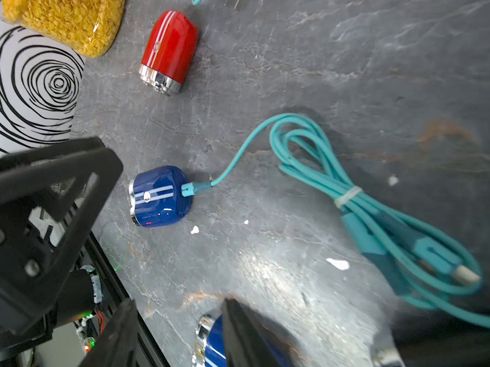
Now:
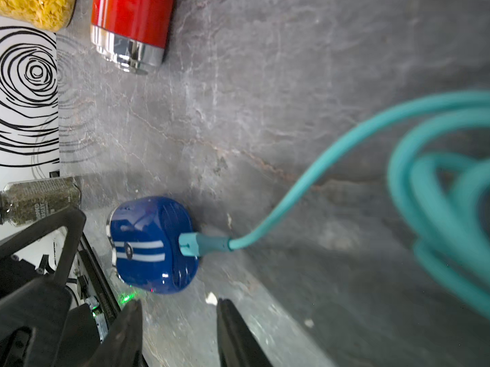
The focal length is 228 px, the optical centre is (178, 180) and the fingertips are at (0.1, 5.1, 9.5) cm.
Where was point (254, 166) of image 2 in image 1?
[226, 147]
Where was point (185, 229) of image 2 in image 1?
[185, 182]
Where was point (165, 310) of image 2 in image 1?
[159, 252]
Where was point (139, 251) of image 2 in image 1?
[155, 194]
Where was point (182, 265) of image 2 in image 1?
[182, 202]
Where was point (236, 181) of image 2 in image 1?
[216, 156]
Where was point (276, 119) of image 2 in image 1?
[237, 124]
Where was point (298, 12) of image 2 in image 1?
[249, 80]
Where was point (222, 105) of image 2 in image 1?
[212, 117]
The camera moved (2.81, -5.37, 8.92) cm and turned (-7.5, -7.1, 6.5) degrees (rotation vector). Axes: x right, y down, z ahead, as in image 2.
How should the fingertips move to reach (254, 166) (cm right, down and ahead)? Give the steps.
Match in image 1: (226, 147)
Lens distortion: small
Corrected for the turn = (226, 147) rotated by (7.5, 7.1, -6.5) degrees = (252, 107)
Parallax in y = 107 - 166 = -59 px
Pixels from centre = 107 - 180 = -73 px
Depth = (focal length × move down - pixels from centre × move ahead) / parallax = (228 × (-5.37) - (-73) × 8.92) / (-59) = (-1224.36 - (-651.16)) / (-59) = -573.2 / (-59) = 9.7 cm
Right of the camera = (x - centre x) × depth / focal length = (254 - 178) × 9.7 / 228 = 3.2 cm
Down from the camera = (y - centre y) × depth / focal length = (166 - 180) × 9.7 / 228 = -0.6 cm
Offset = (right, down, depth) - fingertips = (3.2, -0.6, 9.7) - (0.1, 5.1, 9.5) = (3.1, -5.7, 0.2) cm
Between the fingers? no
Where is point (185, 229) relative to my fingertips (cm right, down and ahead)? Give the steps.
Match in image 1: (185, 182)
Lens distortion: small
Corrected for the turn = (185, 182) rotated by (7.5, 7.1, -6.5) degrees = (212, 149)
Parallax in y = 149 - 229 = -80 px
Pixels from centre = 149 - 180 = -31 px
Depth = (focal length × move down - pixels from centre × move ahead) / parallax = (228 × (-5.37) - (-31) × 8.92) / (-80) = (-1224.36 - (-276.52)) / (-80) = -947.84 / (-80) = 11.8 cm
Right of the camera ≈ 0.4 cm
Down from the camera ≈ 2.3 cm
Offset = (right, down, depth) - fingertips = (0.4, 2.3, 11.8) - (0.1, 5.1, 9.5) = (0.3, -2.8, 2.3) cm
Between the fingers? no
